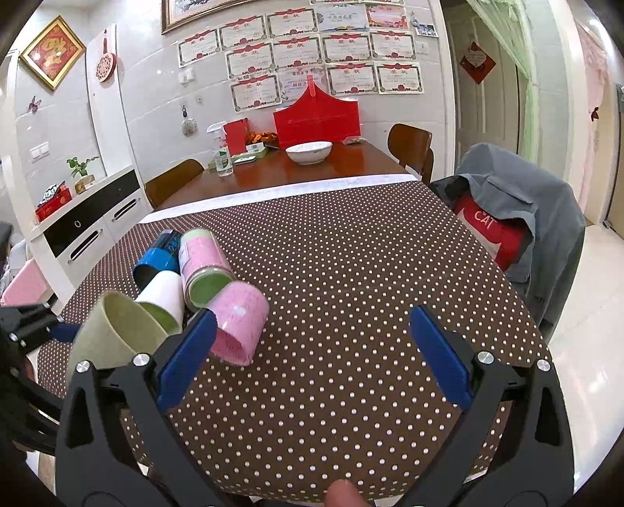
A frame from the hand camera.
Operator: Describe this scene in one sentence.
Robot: Two black grippers with blue pads reach over a polka dot tablecloth where several cups are clustered on the left, in a room with certificates on the wall and chairs around the table.
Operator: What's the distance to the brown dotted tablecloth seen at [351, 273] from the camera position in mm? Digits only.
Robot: 310
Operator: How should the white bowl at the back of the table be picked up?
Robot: Grip it by the rim and keep it level.
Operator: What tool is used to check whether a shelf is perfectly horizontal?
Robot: A spirit level.
